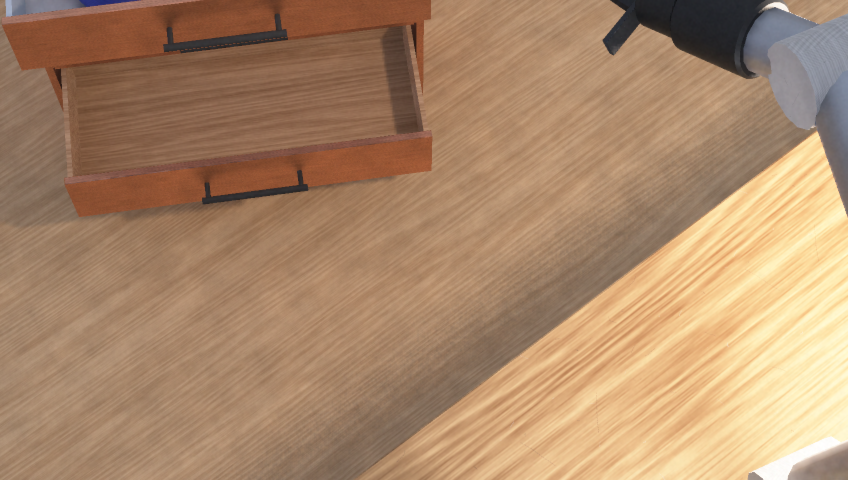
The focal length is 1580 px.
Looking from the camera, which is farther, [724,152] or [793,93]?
[724,152]

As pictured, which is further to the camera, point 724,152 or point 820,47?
point 724,152

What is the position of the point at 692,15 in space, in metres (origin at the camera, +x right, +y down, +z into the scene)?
(0.224, -0.187, 1.320)

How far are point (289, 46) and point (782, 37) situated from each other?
1491 mm

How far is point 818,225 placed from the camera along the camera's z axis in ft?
5.707

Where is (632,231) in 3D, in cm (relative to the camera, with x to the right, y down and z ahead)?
(35.6, -1.5, 270.2)

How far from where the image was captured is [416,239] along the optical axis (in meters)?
2.694

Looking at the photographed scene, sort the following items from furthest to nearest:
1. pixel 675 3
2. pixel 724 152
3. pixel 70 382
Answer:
pixel 724 152 > pixel 70 382 > pixel 675 3

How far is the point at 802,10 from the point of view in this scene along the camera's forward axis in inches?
113.73

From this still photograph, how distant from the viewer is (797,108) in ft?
4.150

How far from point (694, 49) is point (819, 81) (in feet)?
0.455

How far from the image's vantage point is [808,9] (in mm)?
2890

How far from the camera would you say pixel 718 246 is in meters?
1.728

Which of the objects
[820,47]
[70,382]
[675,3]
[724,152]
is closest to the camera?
[820,47]

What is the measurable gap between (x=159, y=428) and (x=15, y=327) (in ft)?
1.001

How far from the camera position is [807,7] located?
289.1 cm

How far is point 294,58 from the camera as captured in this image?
2.668m

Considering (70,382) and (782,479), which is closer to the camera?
(782,479)

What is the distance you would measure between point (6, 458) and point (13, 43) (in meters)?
0.742

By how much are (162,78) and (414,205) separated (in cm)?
47.7

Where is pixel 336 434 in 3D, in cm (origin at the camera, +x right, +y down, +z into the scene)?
(-14.1, 31.4, 255.0)

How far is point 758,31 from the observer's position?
1.285m

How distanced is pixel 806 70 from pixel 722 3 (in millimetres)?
114
